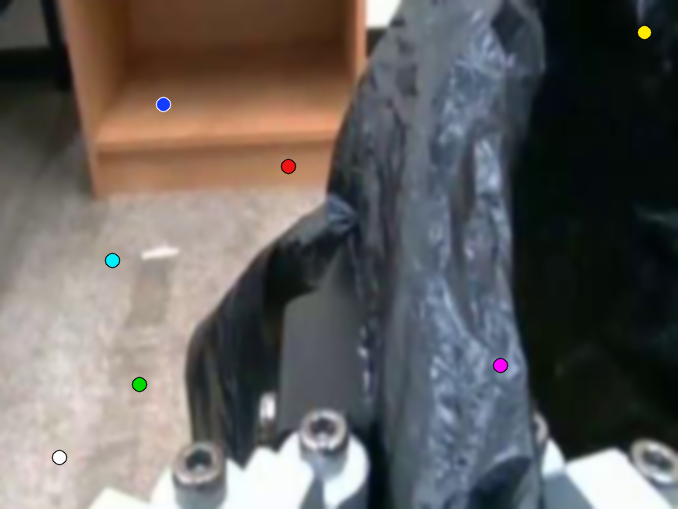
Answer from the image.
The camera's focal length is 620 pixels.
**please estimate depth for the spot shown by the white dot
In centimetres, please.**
59.9 centimeters

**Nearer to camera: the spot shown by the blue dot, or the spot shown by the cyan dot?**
The spot shown by the cyan dot

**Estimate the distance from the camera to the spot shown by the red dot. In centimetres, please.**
92.9 centimeters

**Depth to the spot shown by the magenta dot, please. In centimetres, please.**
9.0 centimeters

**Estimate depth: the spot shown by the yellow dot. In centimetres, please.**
16.4 centimeters

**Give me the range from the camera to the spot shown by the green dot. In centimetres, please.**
67.9 centimeters

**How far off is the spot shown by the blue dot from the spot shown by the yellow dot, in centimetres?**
88.0 centimeters

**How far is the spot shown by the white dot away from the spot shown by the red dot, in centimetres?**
45.9 centimeters

